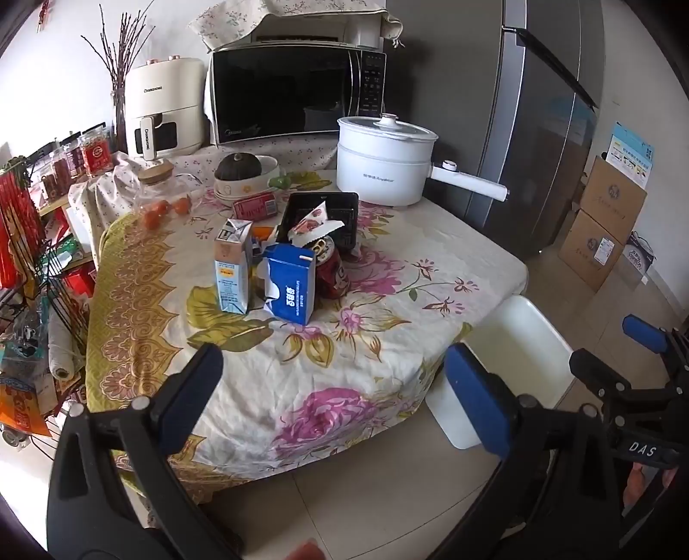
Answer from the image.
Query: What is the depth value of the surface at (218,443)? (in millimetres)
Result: 213 mm or so.
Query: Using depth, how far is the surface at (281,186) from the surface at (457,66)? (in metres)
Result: Looks like 0.597 m.
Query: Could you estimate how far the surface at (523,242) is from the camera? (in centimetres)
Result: The depth is 83.0 cm.
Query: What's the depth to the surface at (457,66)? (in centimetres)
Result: 50.7 cm.
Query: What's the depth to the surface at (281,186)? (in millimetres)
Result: I'd say 509 mm.
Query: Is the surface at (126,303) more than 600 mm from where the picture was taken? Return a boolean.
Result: false
